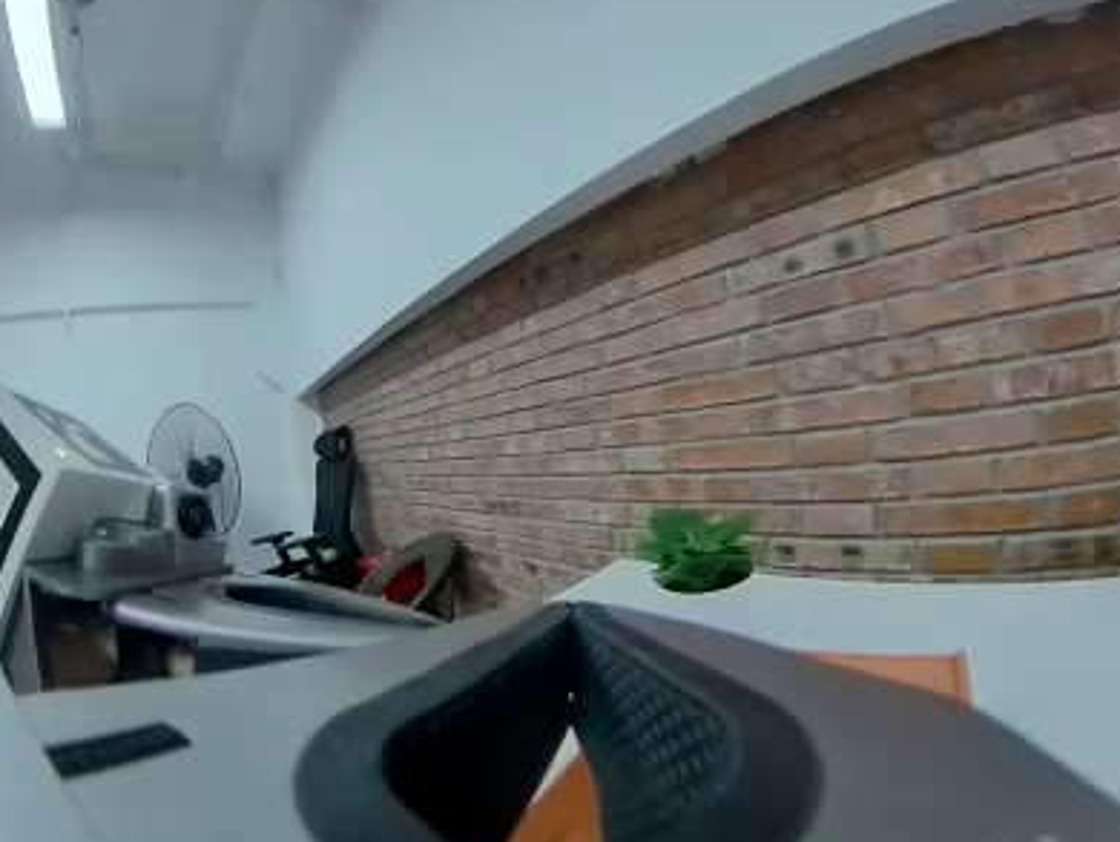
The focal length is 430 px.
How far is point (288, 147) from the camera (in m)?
2.58
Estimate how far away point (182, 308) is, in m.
2.42
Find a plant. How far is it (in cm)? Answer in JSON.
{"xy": [696, 556], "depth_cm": 40.4}
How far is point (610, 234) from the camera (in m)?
0.90
